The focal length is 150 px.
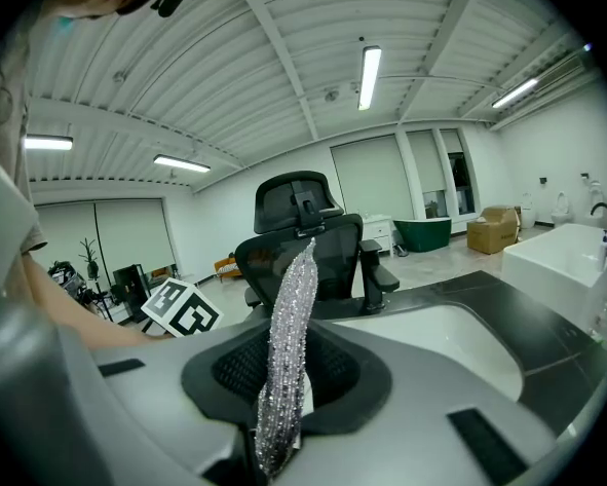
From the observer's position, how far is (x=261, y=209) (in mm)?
520

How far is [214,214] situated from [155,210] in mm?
1571

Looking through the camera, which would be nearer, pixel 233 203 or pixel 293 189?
pixel 293 189

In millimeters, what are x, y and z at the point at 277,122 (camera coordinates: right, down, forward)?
(-430, -2147, 2339)

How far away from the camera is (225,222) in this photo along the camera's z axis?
3.88 metres

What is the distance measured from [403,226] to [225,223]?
4.21 meters

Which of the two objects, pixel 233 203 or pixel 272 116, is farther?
pixel 233 203

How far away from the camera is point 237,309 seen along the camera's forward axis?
2.01m

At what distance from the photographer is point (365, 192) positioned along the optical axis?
10.463ft

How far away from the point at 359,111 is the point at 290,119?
4.387ft

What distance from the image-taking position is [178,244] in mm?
3285

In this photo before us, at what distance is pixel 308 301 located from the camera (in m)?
0.10

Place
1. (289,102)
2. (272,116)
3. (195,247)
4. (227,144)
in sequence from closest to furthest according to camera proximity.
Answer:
(289,102) → (272,116) → (227,144) → (195,247)

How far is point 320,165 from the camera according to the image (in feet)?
10.59

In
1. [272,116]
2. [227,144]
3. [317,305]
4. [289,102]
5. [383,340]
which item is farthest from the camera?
[227,144]

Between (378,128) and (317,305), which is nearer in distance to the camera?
(317,305)

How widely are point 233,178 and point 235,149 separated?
3.124ft

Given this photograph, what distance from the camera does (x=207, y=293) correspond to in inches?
113.61

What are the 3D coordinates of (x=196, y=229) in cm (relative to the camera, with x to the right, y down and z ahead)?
(-301.5, -38.5, 382.1)

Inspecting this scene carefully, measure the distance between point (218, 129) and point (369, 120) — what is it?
2.92 meters

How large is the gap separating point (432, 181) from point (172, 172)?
545.0 cm

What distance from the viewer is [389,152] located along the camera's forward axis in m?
2.93

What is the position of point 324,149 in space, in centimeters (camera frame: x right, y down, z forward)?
(47.5, -207.5, 314.7)
